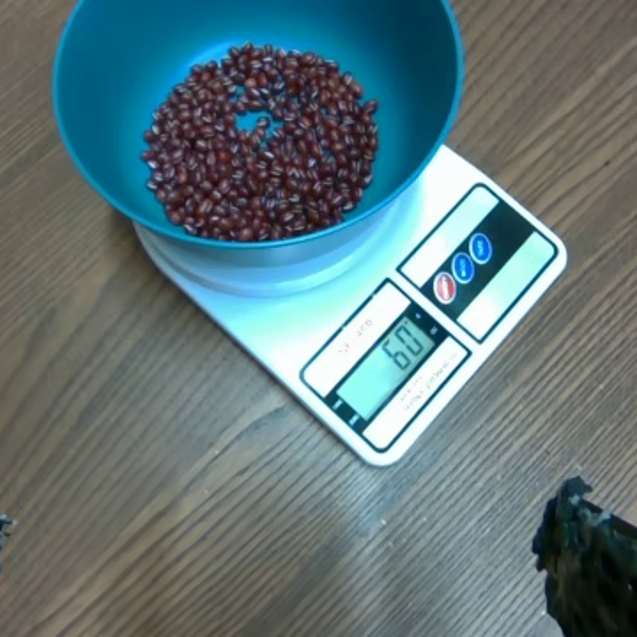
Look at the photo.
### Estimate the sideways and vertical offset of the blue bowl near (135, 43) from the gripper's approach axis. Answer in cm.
6.9 centimetres to the left, 7.1 centimetres up

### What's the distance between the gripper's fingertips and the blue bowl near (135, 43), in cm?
25.8 centimetres

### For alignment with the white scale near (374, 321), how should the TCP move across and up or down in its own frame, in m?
0.047 metres to the right, 0.052 metres down

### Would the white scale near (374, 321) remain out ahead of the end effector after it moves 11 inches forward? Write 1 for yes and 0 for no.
0

